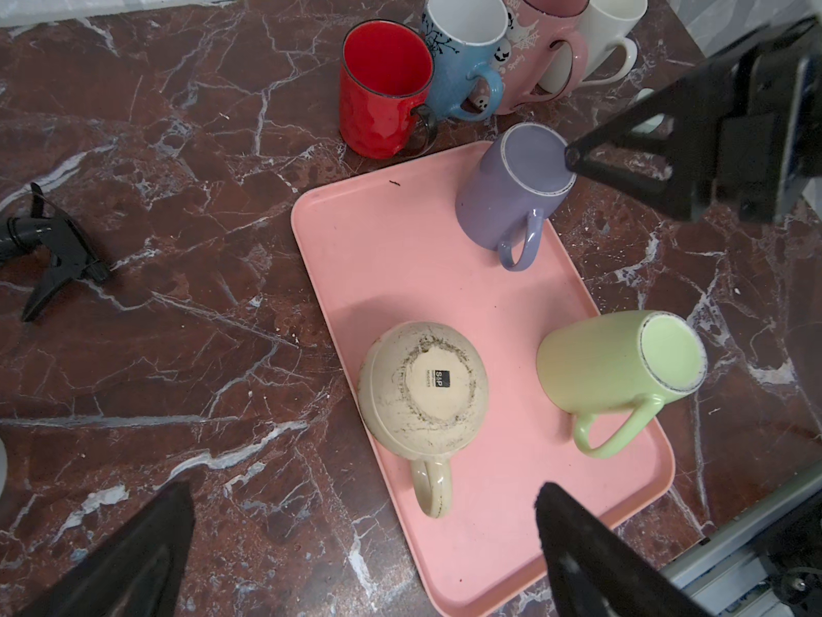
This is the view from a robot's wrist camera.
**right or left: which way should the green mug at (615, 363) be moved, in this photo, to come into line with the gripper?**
Left

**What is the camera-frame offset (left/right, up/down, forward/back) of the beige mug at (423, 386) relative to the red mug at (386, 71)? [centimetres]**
Right: 1.9 cm, then down: 28.5 cm, then back: 13.3 cm

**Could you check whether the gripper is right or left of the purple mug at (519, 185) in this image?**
Left

